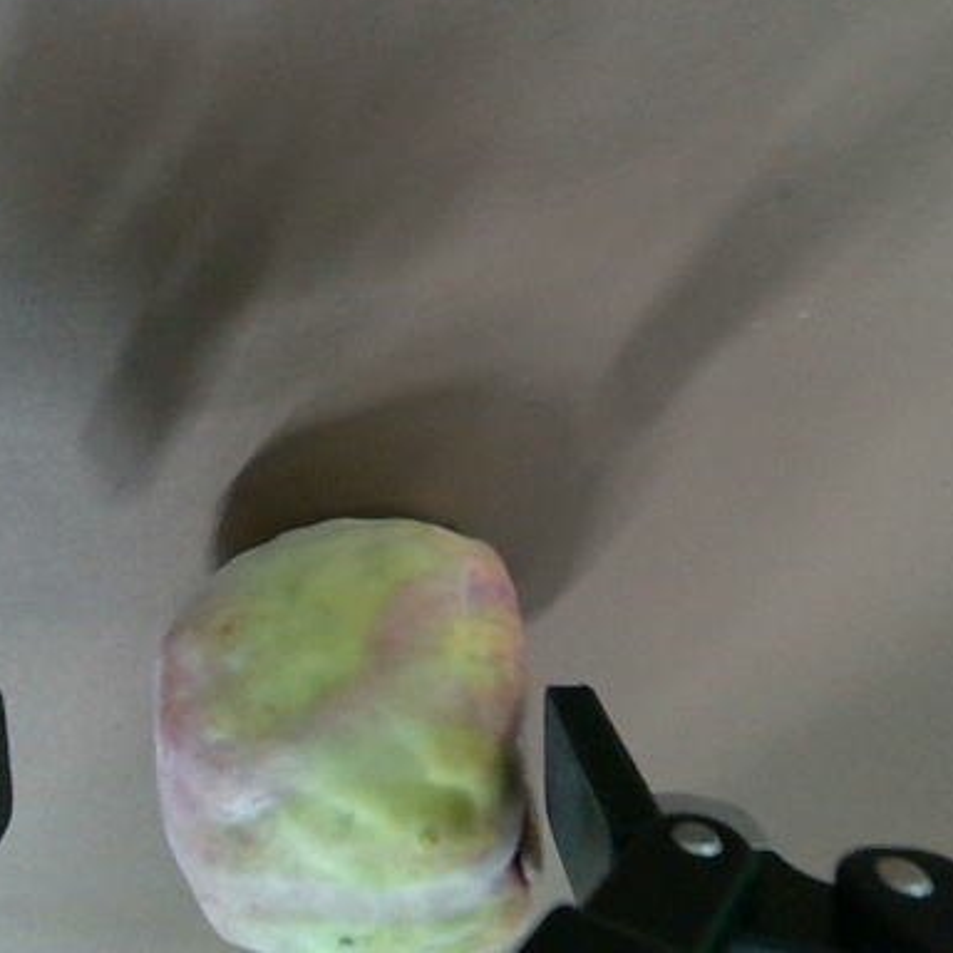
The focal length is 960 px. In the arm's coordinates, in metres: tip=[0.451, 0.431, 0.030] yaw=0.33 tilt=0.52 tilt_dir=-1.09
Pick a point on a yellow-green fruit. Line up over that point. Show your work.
Yellow-green fruit: at (348, 743)
Spot straight below the gripper: (278, 710)
Offset right in the picture ≈ 0.010 m
Offset up in the picture ≈ 0.018 m, ignoring height (the point only appears below the landing spot because of the viewpoint)
Picture right, in the arm's axes = (cos(yaw), sin(yaw)) = (cos(0.33), sin(0.33)) = (0.946, 0.324)
Picture up, in the arm's axes = (-sin(yaw), cos(yaw)) = (-0.324, 0.946)
Move = offset right × picture right + offset up × picture up = 0.010 × (0.946, 0.324) + 0.018 × (-0.324, 0.946) = (0.004, 0.020) m
Target = tip + move = (0.451, 0.431) + (0.004, 0.020) = (0.455, 0.451) m
Length of the move = √(0.004² + 0.020²) = 0.02040 m
Lined up already (within 0.02 m)? 0.02040 ≥ 0.02, so no
